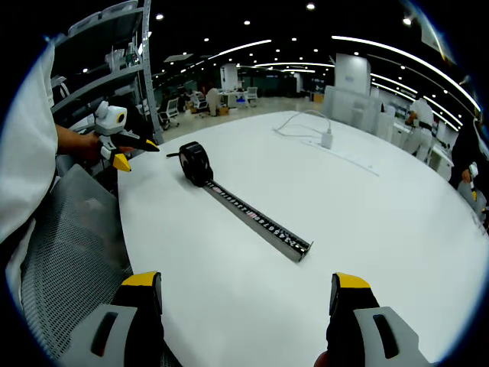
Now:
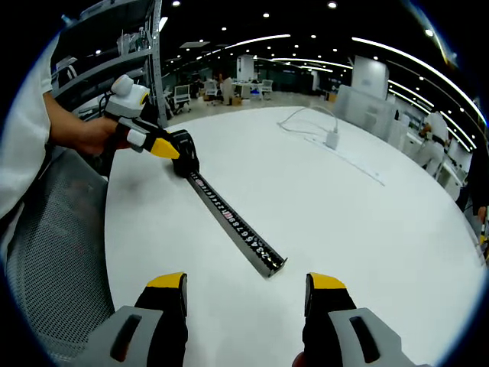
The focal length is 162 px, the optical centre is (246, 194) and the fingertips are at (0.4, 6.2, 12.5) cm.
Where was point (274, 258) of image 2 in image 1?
[301, 244]
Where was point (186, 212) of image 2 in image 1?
[209, 217]
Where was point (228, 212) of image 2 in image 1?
[251, 212]
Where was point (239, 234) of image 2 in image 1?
[267, 229]
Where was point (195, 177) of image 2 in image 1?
[211, 185]
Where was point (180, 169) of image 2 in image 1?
[196, 179]
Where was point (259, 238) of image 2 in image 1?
[285, 230]
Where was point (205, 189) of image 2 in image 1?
[224, 195]
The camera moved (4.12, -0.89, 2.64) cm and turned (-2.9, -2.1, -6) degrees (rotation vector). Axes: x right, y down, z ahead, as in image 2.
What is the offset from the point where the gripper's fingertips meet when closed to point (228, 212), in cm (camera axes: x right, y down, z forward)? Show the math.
Same point in image 1: (251, 212)
Lens distortion: small
Corrected for the turn = (251, 212) rotated by (2.9, 2.1, 6) degrees = (255, 205)
Disparity in x = 255 - 228 = 27 px
Pixels from centre = 255 - 246 = 9 px
Depth = (focal length × move right - pixels from centre × move ahead) / disparity = (162 × 4.12 - 9 × 2.64) / 27 = (667.44 - 23.76) / 27 = 643.68 / 27 = 23.8 cm
Right of the camera = (x - centre x) × depth / focal length = (228 - 246) × 23.8 / 162 = -2.6 cm
Down from the camera = (y - centre y) × depth / focal length = (212 - 194) × 23.8 / 162 = 2.6 cm
Offset = (right, down, depth) - fingertips = (-2.6, 2.6, 23.8) - (0.4, 6.2, 12.5) = (-3.0, -3.6, 11.3) cm
Is that point where the fingertips would close? no
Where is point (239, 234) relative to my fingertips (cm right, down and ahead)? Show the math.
Same point in image 1: (267, 229)
Lens distortion: small
Corrected for the turn = (267, 229) rotated by (2.9, 2.1, 6) degrees = (269, 223)
Disparity in x = 269 - 239 = 30 px
Pixels from centre = 269 - 246 = 23 px
Depth = (focal length × move right - pixels from centre × move ahead) / disparity = (162 × 4.12 - 23 × 2.64) / 30 = (667.44 - 60.72) / 30 = 606.72 / 30 = 20.2 cm
Right of the camera = (x - centre x) × depth / focal length = (239 - 246) × 20.2 / 162 = -0.9 cm
Down from the camera = (y - centre y) × depth / focal length = (234 - 194) × 20.2 / 162 = 5.0 cm
Offset = (right, down, depth) - fingertips = (-0.9, 5.0, 20.2) - (0.4, 6.2, 12.5) = (-1.3, -1.2, 7.7) cm
Is that point where the fingertips would close? no
